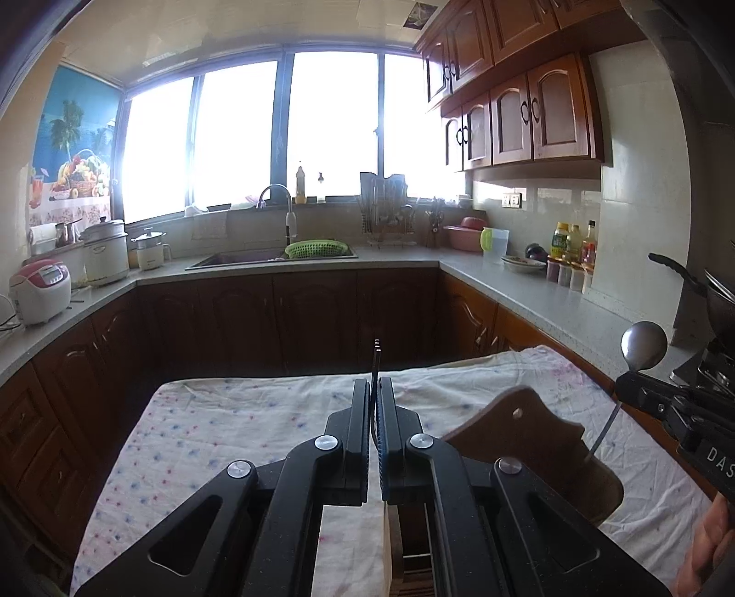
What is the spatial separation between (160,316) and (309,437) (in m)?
1.178

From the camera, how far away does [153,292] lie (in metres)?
1.018

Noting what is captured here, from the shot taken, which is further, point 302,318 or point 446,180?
point 446,180

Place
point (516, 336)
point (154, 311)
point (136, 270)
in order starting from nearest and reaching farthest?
point (516, 336) < point (154, 311) < point (136, 270)

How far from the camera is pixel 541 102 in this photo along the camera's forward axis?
0.709 m

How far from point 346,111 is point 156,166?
1.423 meters

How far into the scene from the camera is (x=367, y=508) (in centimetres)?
23.8

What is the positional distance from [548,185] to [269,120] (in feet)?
5.724

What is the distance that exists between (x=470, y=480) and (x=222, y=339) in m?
1.306

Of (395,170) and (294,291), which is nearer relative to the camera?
(294,291)

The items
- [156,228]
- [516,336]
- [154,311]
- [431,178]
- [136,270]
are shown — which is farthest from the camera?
[431,178]

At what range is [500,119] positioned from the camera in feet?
3.262

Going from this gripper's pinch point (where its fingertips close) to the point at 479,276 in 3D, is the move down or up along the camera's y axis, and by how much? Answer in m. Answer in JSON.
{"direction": "up", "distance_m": 0.166}

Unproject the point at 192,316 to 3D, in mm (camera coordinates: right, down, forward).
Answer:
(-813, 10, 1097)

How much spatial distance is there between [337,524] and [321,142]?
6.417ft

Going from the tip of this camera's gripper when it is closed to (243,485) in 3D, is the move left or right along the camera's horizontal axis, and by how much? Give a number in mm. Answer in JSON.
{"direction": "left", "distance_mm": 33}

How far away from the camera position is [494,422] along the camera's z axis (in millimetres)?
130

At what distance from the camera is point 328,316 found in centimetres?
122.3

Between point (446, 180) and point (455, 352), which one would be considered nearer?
point (455, 352)

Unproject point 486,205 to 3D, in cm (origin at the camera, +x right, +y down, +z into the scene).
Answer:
(79.2, -76.0, 175.6)

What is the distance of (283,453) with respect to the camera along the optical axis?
302mm

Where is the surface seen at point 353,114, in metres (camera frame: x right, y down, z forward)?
(-0.127, -1.356, 1.574)

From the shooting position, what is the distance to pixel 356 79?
57.91 inches

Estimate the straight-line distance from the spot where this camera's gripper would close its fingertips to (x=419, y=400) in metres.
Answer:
0.285

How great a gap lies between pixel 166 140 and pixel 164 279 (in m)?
1.262

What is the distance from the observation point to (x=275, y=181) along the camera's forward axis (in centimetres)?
162.4

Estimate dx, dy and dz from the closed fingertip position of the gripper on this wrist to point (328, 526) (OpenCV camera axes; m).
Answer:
(-0.042, 0.170, 0.084)
